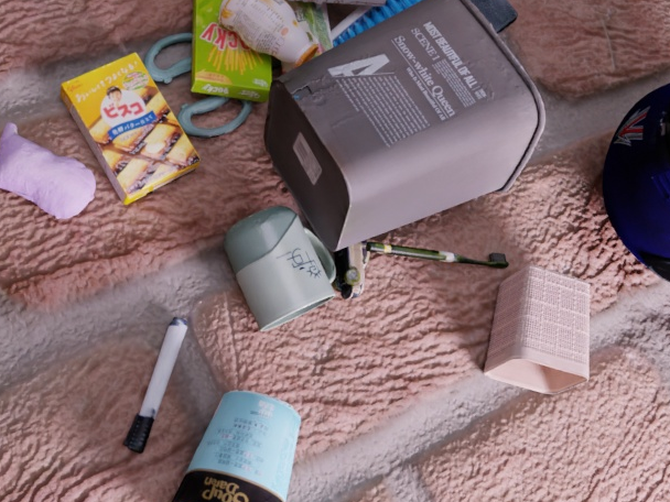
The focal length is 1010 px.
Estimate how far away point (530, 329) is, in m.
1.047
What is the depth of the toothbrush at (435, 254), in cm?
110.5
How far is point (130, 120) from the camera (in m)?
1.031
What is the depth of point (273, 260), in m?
0.988
